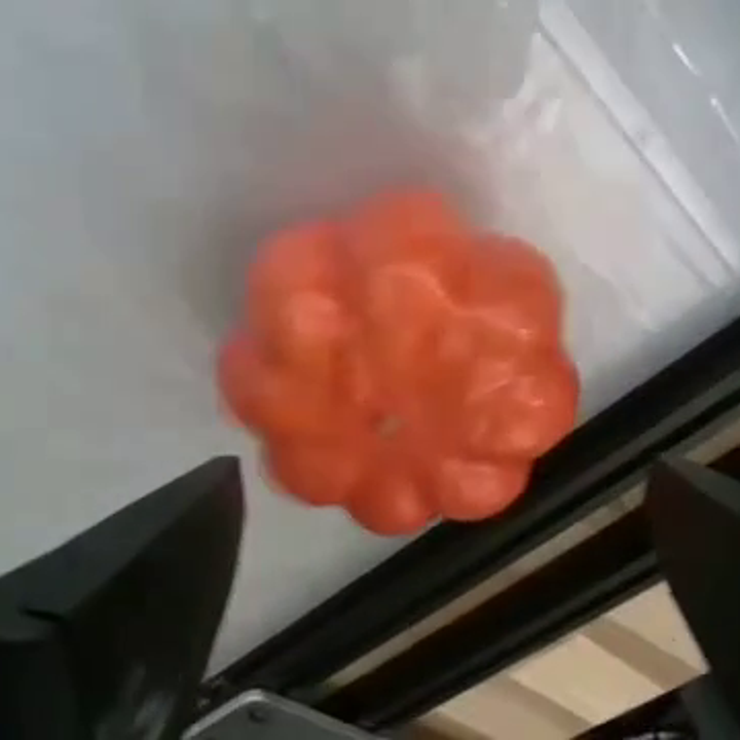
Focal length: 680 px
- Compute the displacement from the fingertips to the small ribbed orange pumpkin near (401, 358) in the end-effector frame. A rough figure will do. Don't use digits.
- one centimetre left / one centimetre up / three centimetres forward
